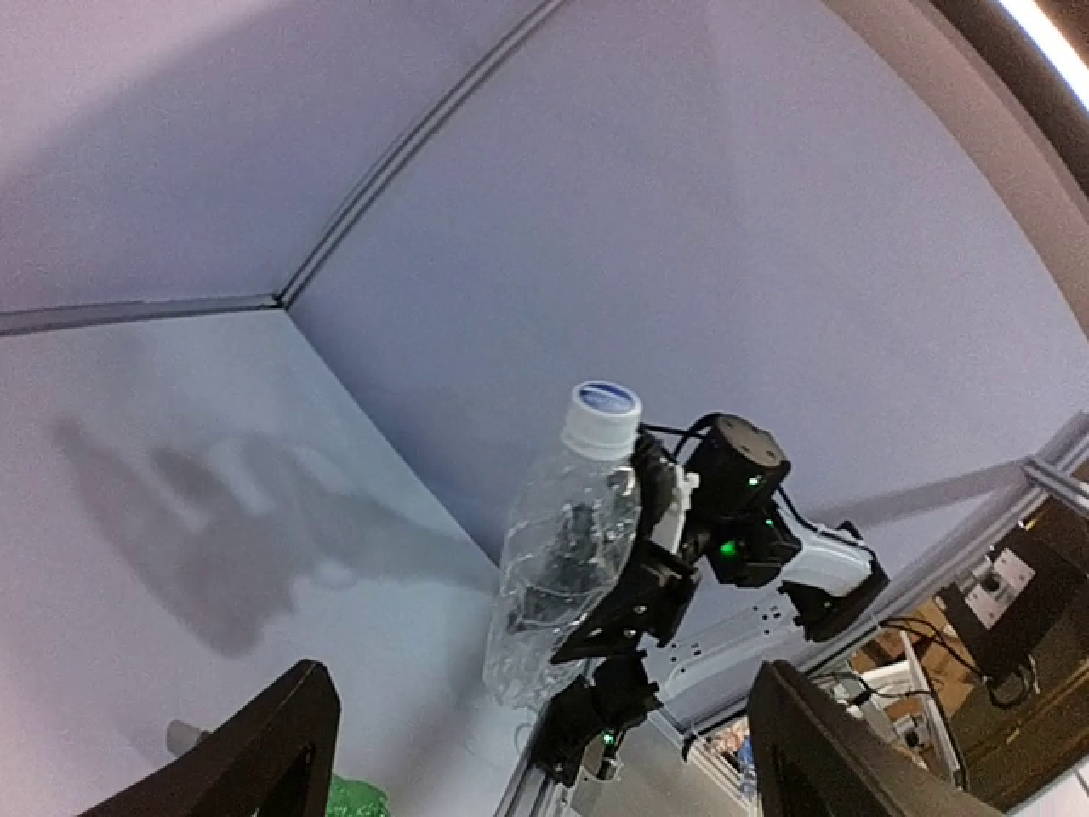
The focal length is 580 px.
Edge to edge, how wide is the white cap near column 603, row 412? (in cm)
Width-wise, the white cap near column 603, row 412 comes in at 3.0 centimeters.
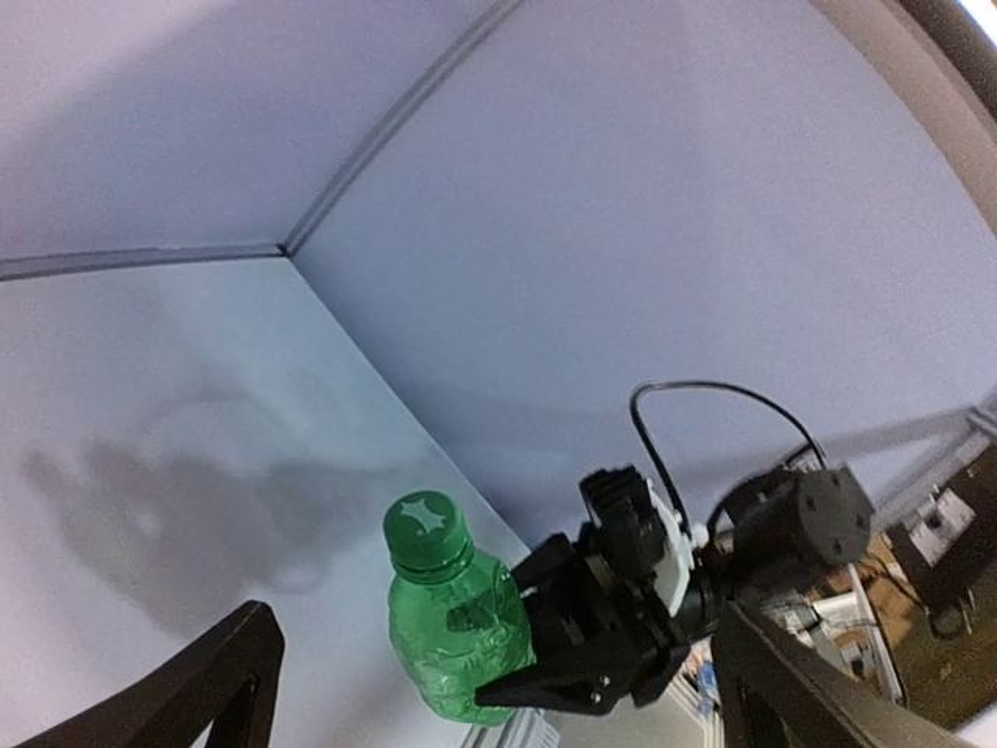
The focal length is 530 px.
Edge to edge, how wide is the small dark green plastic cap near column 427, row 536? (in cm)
Width-wise, the small dark green plastic cap near column 427, row 536 comes in at 2.9 centimeters.
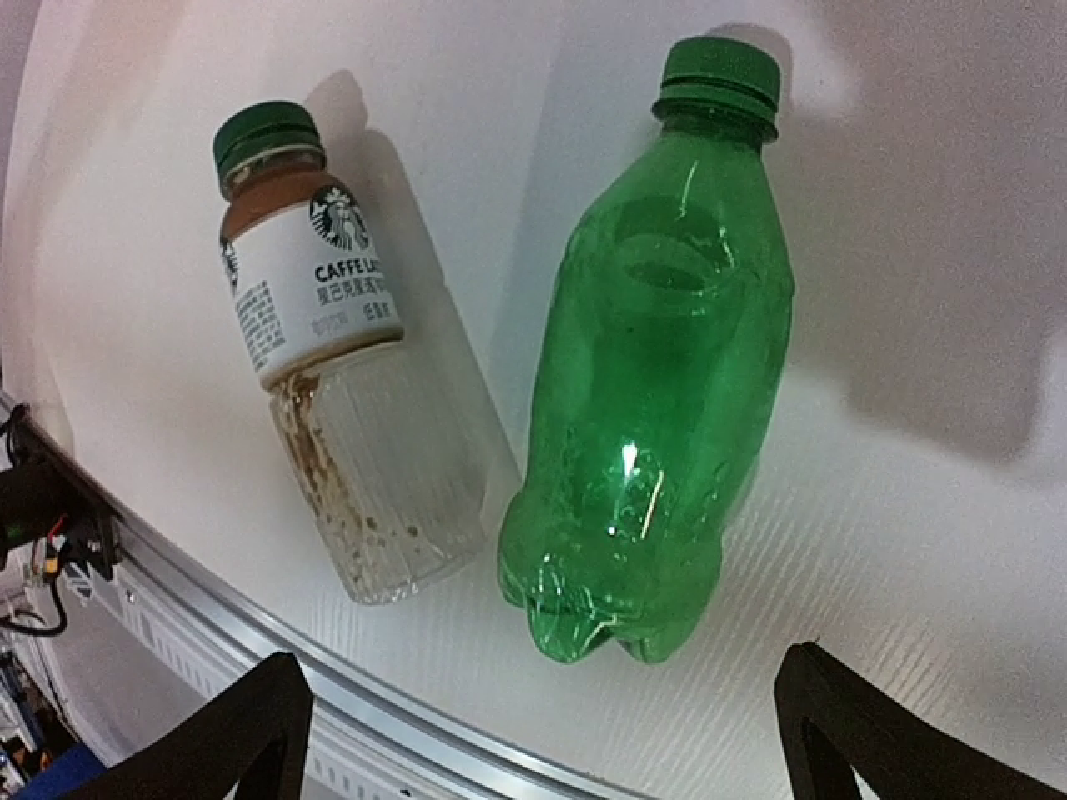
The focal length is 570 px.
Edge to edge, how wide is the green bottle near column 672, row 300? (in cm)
Width-wise, the green bottle near column 672, row 300 comes in at 5.6 centimeters.
